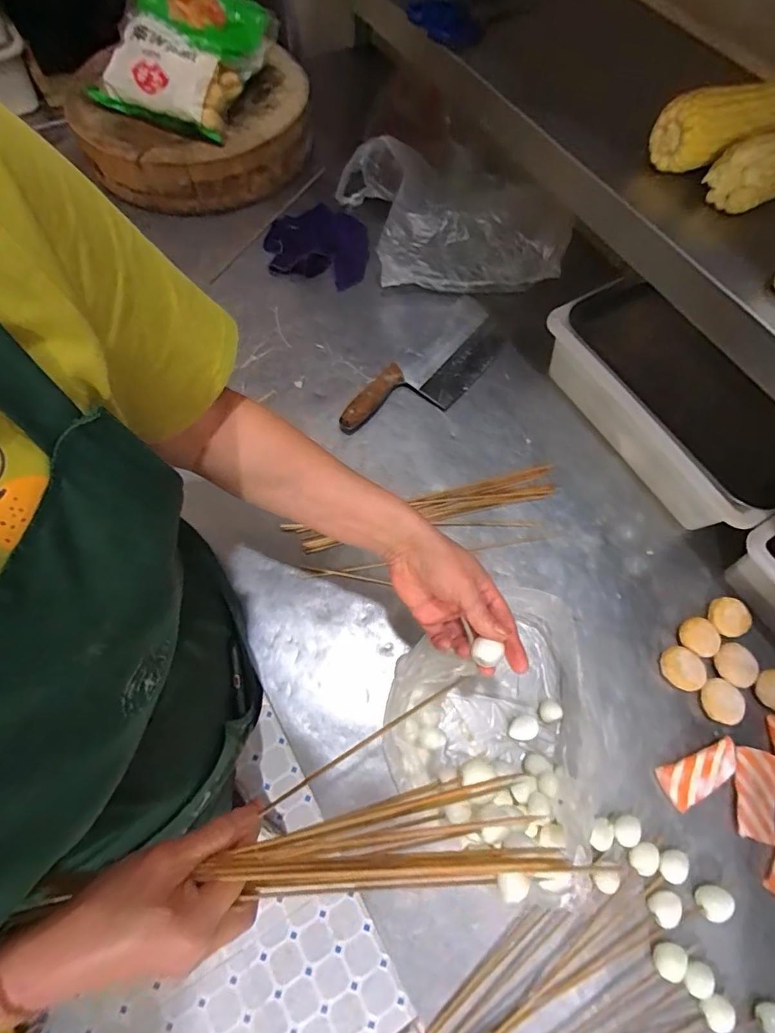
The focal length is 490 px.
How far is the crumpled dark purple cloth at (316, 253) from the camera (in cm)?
73.1
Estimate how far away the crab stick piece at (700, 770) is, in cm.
48.2
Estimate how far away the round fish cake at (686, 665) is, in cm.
53.0
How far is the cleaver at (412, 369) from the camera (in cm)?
68.6
